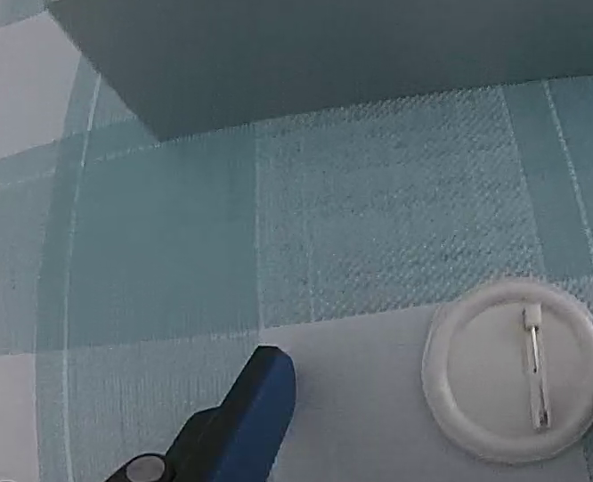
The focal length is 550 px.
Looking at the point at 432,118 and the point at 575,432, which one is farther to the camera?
the point at 432,118

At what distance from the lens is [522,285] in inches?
4.60

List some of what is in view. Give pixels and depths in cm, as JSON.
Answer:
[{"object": "white pin badge", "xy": [515, 371], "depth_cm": 11.2}]

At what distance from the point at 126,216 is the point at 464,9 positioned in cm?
10.9

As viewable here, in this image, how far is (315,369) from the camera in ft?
0.42

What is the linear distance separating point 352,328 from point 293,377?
1.8 cm

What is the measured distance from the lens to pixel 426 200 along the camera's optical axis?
0.13 m

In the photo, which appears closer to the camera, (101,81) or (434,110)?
(434,110)

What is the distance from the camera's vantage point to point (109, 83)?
13.6cm

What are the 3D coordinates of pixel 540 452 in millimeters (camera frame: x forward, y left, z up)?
(104, -50, -47)

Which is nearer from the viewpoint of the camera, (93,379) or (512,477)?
(512,477)

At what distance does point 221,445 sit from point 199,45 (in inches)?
3.45

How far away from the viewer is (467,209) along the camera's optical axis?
129 millimetres

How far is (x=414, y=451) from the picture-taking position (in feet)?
0.37

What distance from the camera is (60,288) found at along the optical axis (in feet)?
0.51

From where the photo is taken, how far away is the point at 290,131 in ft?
0.50

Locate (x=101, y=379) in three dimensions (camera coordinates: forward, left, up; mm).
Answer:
(142, 55, -37)
